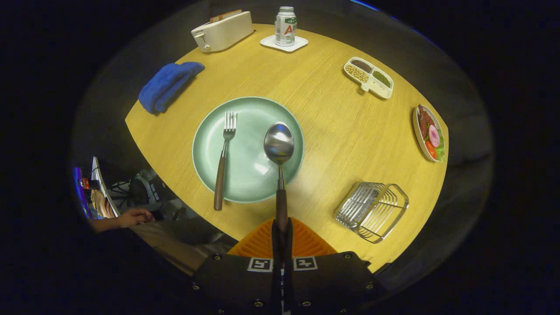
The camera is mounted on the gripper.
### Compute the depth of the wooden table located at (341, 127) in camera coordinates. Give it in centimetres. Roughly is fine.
The depth is 27 cm.

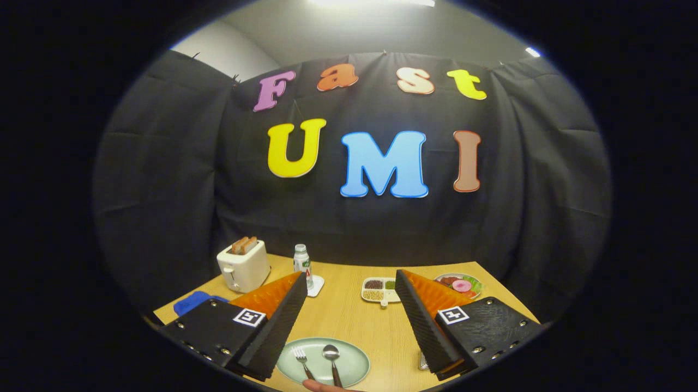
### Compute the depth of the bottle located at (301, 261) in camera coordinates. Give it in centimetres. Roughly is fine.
The depth is 53 cm.

